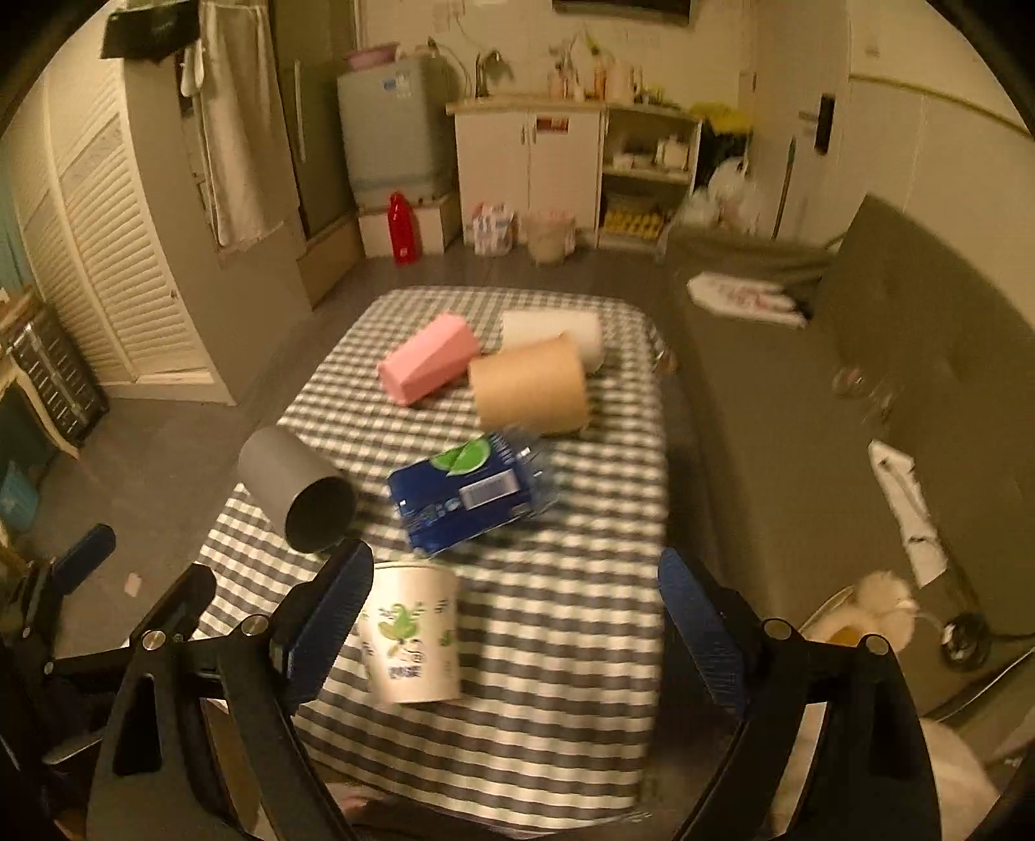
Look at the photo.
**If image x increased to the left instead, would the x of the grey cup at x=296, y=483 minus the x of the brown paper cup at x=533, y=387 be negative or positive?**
positive

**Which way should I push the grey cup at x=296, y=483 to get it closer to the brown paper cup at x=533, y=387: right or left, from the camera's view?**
right

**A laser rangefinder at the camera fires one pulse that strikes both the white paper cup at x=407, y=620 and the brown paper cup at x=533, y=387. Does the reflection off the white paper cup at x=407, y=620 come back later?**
no

